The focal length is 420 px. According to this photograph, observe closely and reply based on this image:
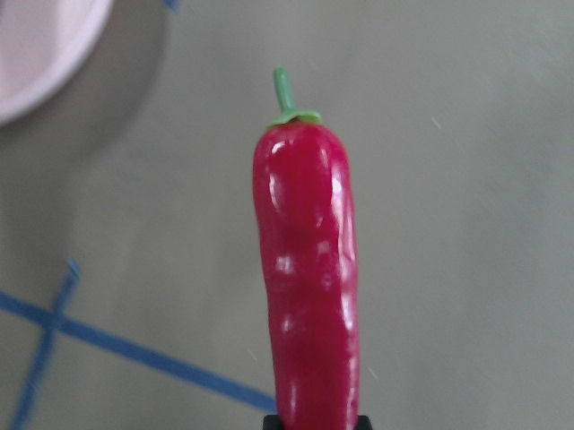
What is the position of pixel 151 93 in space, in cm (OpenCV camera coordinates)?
(-8.8, -8.0, 26.9)

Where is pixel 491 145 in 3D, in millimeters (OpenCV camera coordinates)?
(132, -47, 270)

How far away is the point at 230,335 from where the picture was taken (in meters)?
0.254

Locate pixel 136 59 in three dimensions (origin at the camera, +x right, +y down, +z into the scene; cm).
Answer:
(-9.8, -10.3, 27.1)

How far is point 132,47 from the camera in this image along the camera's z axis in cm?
27.1

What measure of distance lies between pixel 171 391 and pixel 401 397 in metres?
0.139

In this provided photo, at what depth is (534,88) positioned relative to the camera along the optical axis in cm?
27.4

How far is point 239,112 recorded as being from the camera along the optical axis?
269 millimetres

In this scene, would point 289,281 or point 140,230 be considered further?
point 140,230

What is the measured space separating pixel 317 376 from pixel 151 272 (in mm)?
157

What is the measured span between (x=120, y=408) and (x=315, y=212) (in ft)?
0.648

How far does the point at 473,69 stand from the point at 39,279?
30.7 cm

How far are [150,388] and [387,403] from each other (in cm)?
14.3

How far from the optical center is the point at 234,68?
10.71 inches

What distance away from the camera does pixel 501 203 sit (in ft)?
0.872

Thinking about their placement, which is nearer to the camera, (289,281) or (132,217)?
(289,281)

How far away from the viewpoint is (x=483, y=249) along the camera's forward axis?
0.862 feet

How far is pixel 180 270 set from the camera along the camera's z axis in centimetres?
25.8

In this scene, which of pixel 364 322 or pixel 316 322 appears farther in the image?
pixel 364 322

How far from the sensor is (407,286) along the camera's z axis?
10.23 inches

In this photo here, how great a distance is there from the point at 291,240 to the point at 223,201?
0.455 feet
